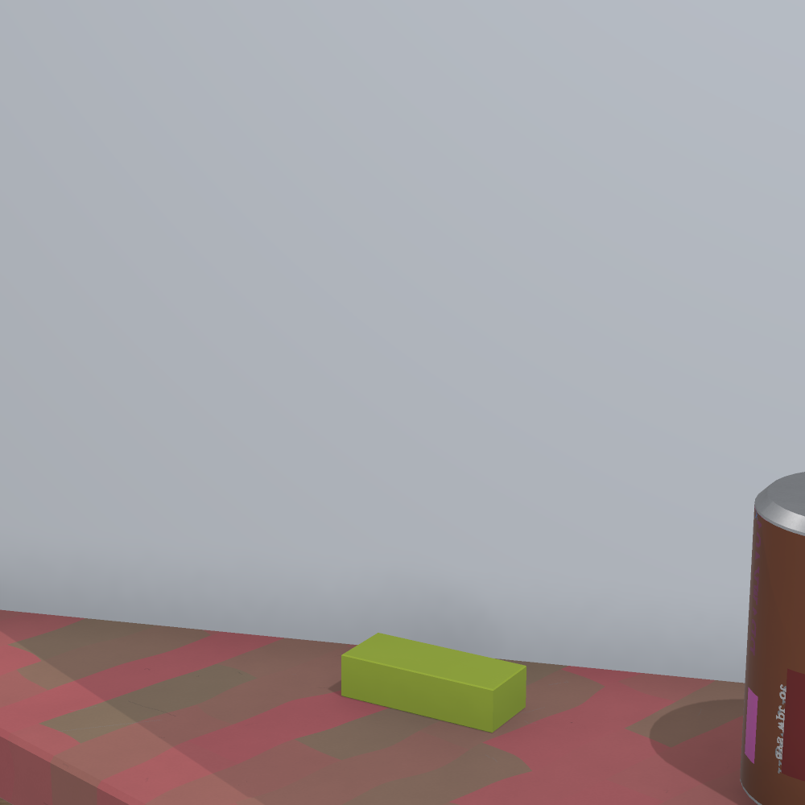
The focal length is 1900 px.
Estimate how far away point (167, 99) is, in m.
0.762
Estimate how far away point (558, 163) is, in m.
0.730
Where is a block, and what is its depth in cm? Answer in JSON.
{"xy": [434, 682], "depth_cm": 72.4}
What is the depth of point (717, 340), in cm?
73.2
